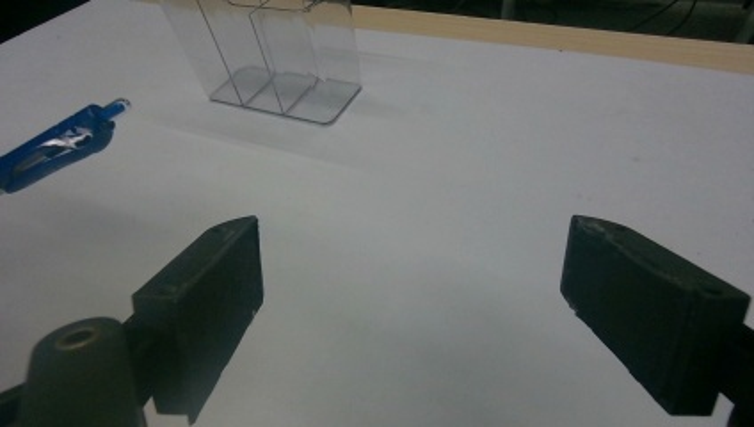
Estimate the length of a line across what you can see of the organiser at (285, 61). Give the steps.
Real size ≈ 13.3 cm
Opposite edges: (191, 62), (358, 62)
Apparent size = 358 − 191 = 167 px
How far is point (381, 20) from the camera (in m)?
0.444
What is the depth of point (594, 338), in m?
0.177
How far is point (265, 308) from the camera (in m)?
0.202
